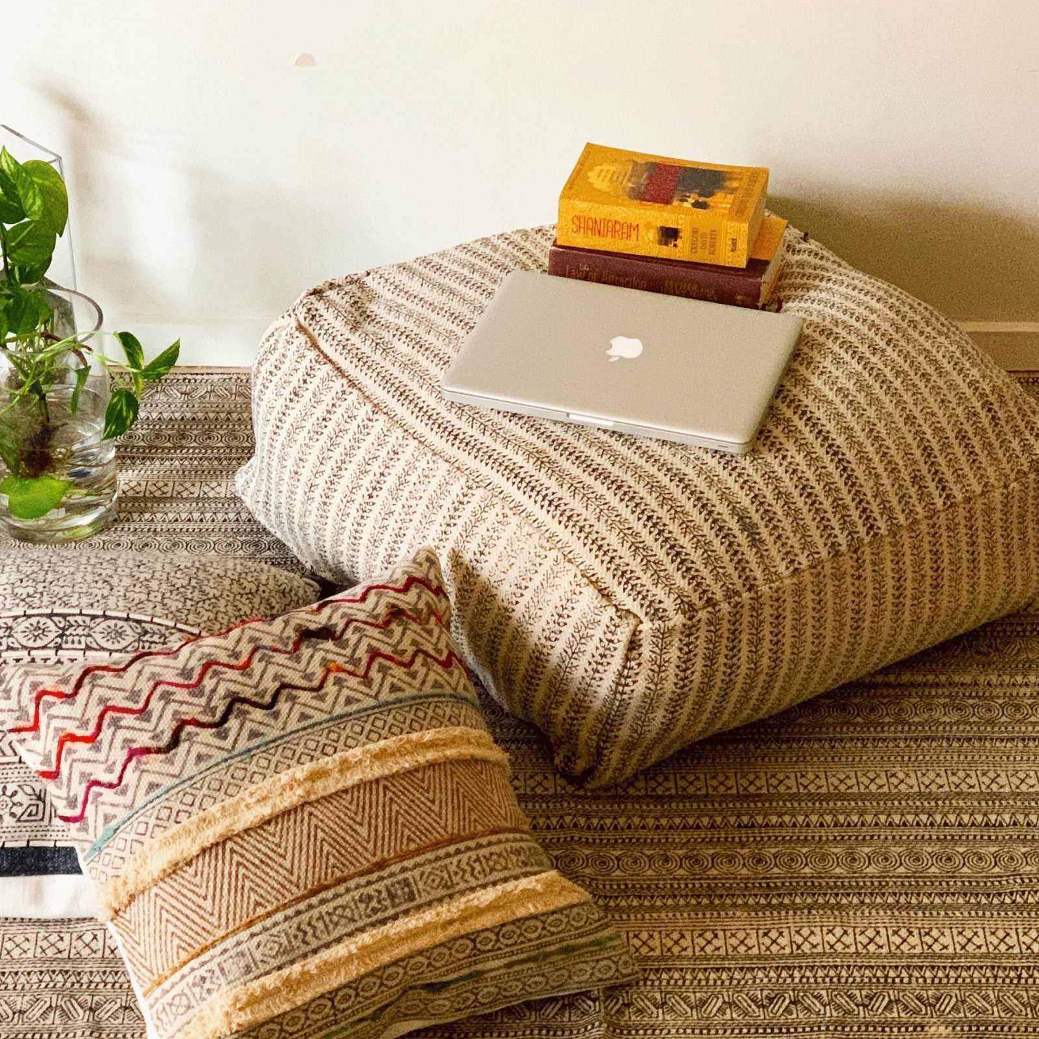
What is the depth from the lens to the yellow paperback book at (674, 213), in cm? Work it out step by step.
Edge pixels: (562, 191), (762, 221)
Real span across the view ≈ 21.5 cm
Span in pixels = √((762 − 562)² + (221 − 191)²) = 202 px
Focal length ≈ 1400 px
Depth = focal length × real span ÷ span in pixels = 1400 × 21.5 ÷ 202 = 149.0 cm
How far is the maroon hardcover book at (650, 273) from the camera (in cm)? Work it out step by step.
Edge pixels: (548, 273), (775, 280)
Real span across the view ≈ 24.3 cm
Span in pixels = √((775 − 548)² + (280 − 273)²) = 227 px
Depth = focal length × real span ÷ span in pixels = 1400 × 24.3 ÷ 227 = 149.9 cm
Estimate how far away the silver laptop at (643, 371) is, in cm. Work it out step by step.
Edge pixels: (469, 333), (776, 389)
Real span across the view ≈ 31.0 cm
Span in pixels = √((776 − 469)² + (389 − 333)²) = 312 px
Depth = focal length × real span ÷ span in pixels = 1400 × 31.0 ÷ 312 = 139.1 cm
